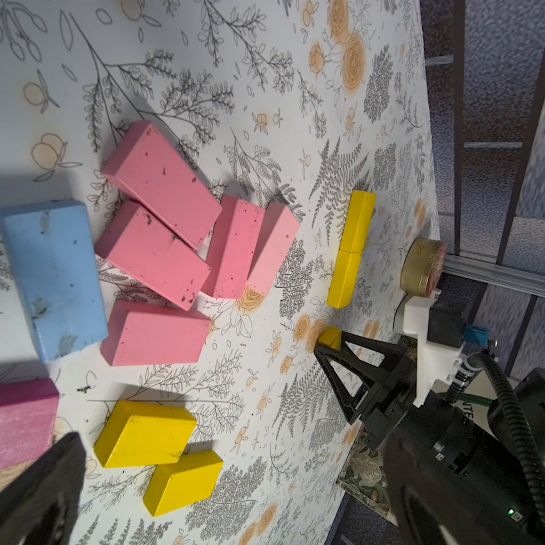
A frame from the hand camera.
TCP move to the small yellow block at (363, 199) (L/R, U/D, F/B) (centimeters; use signs: + is right and down and forward) = [14, -1, 25]
the light blue block at (45, 230) lateral displacement from the fingertips (centimeters; positive means right) = -7
wrist frame vert delta from the gripper's centerline to the light blue block at (45, 230) (centimeters; count down as positive) = -5
approach-axis distance from fingertips to the light blue block at (45, 230) (centimeters) = 5
